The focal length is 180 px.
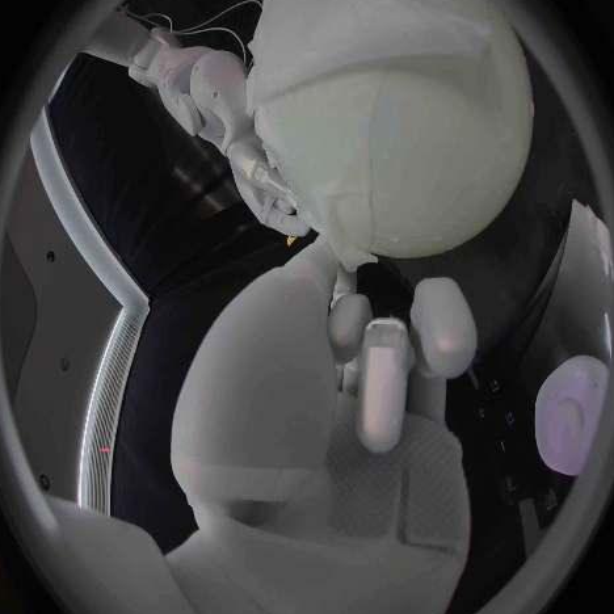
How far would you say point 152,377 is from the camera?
0.758m

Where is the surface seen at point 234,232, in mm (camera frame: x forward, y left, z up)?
(1028, 453, 370)

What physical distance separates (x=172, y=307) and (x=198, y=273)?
263 millimetres

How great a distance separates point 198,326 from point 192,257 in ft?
1.555

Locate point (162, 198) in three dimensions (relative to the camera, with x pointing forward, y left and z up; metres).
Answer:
(0.787, 0.862, 0.516)

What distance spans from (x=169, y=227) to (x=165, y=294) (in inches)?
17.05

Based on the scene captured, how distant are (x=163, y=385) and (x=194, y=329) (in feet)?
0.962

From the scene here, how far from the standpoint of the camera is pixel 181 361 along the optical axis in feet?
2.467

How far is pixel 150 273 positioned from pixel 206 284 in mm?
601

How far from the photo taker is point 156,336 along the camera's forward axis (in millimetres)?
919

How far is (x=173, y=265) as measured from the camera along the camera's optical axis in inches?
41.83

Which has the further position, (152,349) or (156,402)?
(152,349)

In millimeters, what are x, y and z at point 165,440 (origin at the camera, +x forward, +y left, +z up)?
(559, 619, -468)

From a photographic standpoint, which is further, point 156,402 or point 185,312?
point 185,312

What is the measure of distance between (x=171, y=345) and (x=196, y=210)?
0.648 m

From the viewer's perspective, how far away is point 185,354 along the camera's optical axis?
2.509 ft

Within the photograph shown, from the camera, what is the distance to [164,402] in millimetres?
659

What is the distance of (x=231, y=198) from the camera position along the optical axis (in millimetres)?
907

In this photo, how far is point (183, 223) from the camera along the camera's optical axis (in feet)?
3.022

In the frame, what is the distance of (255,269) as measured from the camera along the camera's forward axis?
2.965 ft
